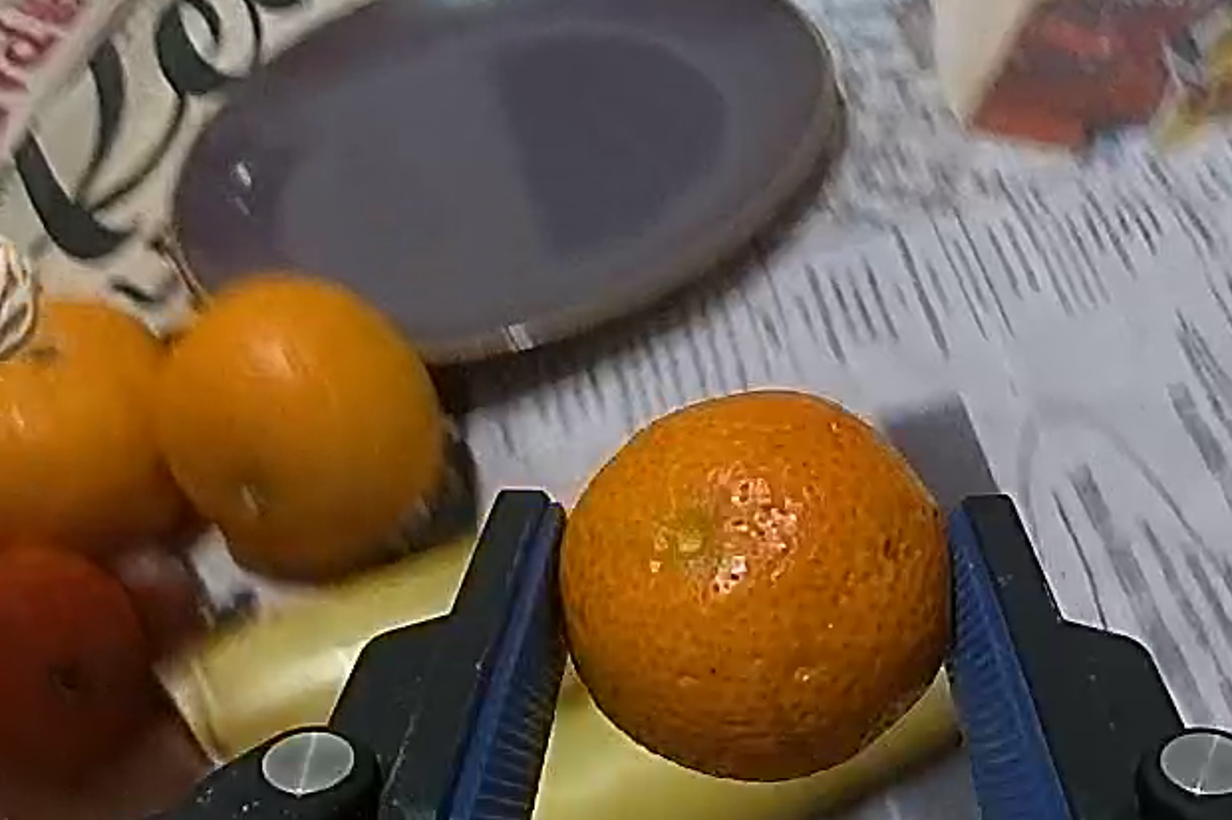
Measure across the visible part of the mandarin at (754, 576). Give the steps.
Real size ≈ 3.5 cm
Endpoints: (741, 392), (769, 780)
Size in the image = √((769 - 741)² + (780 - 392)²) = 389 px
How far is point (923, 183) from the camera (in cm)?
32.3
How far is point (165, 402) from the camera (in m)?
0.237
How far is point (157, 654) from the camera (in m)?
0.225
